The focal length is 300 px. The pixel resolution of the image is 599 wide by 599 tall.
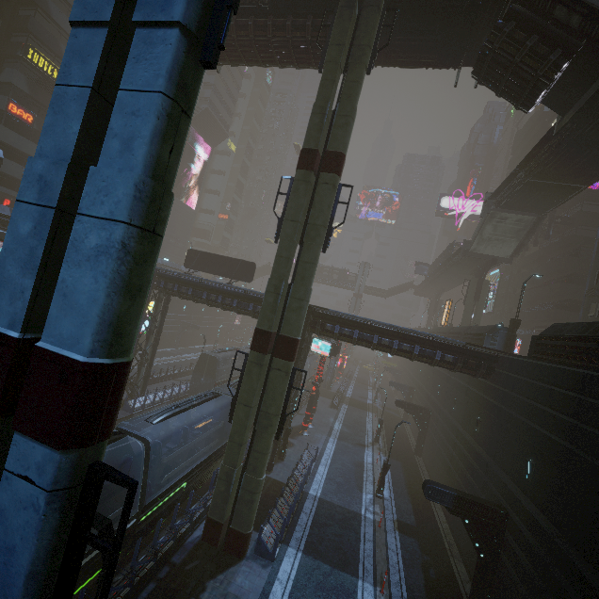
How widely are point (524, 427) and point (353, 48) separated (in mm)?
19788

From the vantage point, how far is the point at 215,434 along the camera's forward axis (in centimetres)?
2041

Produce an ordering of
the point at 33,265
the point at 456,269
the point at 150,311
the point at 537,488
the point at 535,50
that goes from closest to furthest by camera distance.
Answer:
the point at 33,265 < the point at 537,488 < the point at 535,50 < the point at 150,311 < the point at 456,269

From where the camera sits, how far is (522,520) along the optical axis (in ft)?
41.5

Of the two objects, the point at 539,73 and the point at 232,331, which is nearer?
the point at 539,73

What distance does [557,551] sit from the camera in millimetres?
10415

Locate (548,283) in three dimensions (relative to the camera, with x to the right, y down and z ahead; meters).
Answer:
(31.54, -2.07, 38.21)

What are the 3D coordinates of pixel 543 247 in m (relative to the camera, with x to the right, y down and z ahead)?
(31.48, -6.71, 38.87)

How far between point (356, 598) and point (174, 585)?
768 cm

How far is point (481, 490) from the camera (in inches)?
658

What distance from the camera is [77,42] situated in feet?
14.2

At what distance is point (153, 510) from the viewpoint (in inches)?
523

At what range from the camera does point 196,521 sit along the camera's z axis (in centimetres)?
1447

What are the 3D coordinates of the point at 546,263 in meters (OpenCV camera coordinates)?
(32.74, -4.78, 39.96)

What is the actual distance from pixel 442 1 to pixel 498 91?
5.66 meters

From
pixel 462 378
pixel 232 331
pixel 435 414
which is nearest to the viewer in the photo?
pixel 462 378

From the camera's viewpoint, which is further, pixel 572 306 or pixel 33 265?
pixel 572 306

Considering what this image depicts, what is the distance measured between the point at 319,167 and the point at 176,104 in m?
11.9

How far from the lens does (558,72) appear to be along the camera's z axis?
1491 centimetres

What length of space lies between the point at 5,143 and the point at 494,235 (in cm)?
5394

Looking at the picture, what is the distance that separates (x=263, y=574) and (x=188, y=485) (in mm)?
5594

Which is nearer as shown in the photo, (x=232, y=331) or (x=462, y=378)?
(x=462, y=378)

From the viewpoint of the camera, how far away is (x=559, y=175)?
2275cm
